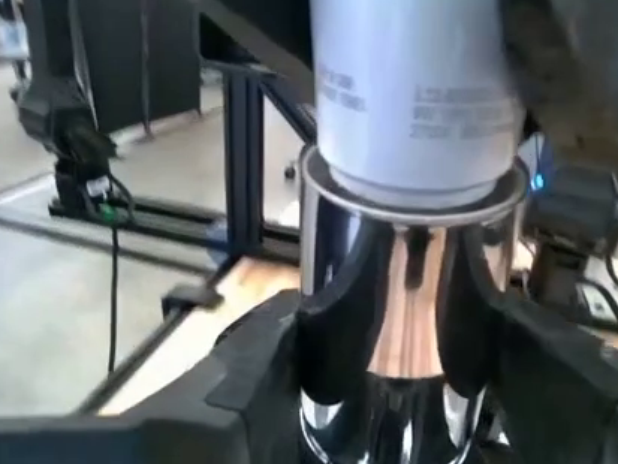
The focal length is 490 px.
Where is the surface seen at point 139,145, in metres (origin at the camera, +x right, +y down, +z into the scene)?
(-1.077, -0.554, 3.179)

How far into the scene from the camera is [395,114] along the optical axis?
0.064 m

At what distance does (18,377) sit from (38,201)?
1266 mm

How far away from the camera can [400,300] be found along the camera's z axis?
0.253 feet

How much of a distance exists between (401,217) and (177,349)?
0.416 metres

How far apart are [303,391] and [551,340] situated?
48mm

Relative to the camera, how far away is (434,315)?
0.078 metres

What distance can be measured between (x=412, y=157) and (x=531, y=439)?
0.172 feet

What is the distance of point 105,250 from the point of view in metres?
2.018

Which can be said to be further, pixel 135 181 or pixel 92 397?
pixel 135 181

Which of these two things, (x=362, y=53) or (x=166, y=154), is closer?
(x=362, y=53)

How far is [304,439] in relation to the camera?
102 millimetres

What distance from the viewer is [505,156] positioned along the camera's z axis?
7.0cm

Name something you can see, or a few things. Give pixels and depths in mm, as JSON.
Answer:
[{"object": "round silver socket", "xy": [404, 324], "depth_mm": 79}]

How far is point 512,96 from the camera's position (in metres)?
0.065

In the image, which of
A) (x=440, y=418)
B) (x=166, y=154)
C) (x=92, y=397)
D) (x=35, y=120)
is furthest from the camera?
(x=166, y=154)

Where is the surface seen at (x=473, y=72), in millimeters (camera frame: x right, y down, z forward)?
(21, -20, 60)

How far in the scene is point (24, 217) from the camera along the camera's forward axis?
2.246m
